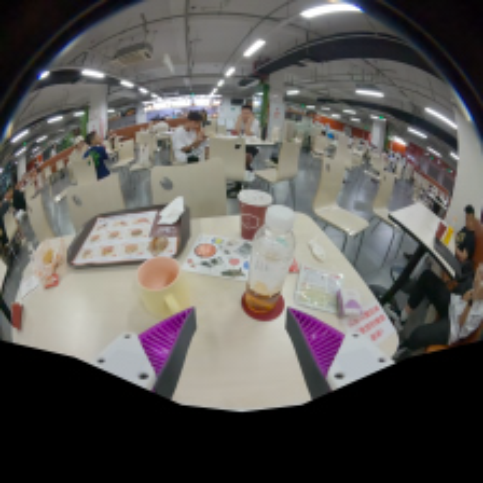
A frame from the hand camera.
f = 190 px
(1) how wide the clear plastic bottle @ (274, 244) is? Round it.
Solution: about 6 cm
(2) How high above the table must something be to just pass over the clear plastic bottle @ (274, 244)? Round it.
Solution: about 21 cm
